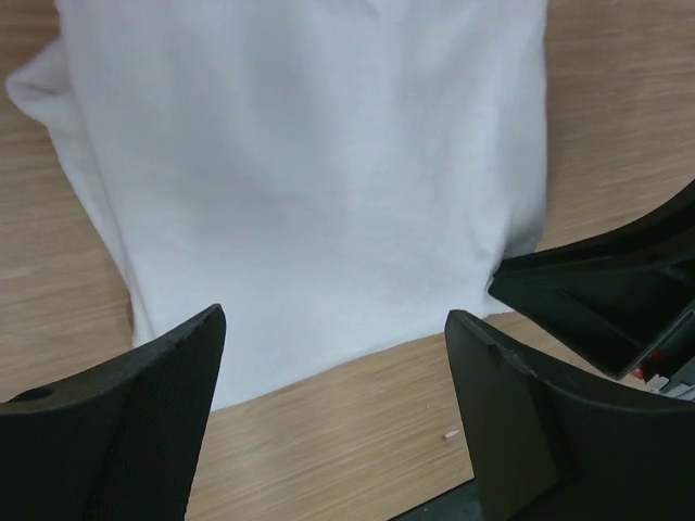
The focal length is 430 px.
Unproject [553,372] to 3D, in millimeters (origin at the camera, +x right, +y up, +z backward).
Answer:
(42, -22, -87)

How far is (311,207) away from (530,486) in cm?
16.1

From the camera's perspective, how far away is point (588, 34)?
27.8 centimetres

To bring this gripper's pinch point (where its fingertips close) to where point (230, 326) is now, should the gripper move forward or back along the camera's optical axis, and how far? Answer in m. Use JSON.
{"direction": "forward", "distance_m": 0.076}

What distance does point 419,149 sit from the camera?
0.748 feet

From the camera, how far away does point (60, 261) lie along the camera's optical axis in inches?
8.13

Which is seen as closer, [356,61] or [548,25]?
[356,61]

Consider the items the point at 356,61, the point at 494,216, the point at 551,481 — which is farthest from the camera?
the point at 494,216

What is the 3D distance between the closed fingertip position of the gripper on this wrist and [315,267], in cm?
8.4

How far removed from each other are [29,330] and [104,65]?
0.458 feet

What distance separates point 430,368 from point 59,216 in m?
0.285

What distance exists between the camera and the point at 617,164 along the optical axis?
1.137ft

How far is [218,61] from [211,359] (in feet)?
0.401

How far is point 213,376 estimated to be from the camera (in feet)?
0.423

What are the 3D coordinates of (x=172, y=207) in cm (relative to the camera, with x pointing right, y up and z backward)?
(-8.0, 2.5, -19.2)

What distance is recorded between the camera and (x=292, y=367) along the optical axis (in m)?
0.253

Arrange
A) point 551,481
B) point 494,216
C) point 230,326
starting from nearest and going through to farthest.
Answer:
point 551,481
point 230,326
point 494,216

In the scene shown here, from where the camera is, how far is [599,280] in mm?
216

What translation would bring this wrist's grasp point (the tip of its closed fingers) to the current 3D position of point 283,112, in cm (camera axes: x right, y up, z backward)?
(-2.6, 8.6, -4.3)

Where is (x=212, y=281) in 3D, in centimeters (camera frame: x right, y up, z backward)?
(-6.8, -0.9, -21.2)

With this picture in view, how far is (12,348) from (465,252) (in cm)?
25.0

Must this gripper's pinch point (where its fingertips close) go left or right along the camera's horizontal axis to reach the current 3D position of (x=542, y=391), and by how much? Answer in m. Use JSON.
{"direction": "right", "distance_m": 0.039}

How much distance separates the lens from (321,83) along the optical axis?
0.638ft

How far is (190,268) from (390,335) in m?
0.129

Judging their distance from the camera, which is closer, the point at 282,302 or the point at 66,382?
the point at 66,382

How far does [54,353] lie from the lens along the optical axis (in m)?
0.224

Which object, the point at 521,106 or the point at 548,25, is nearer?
the point at 521,106
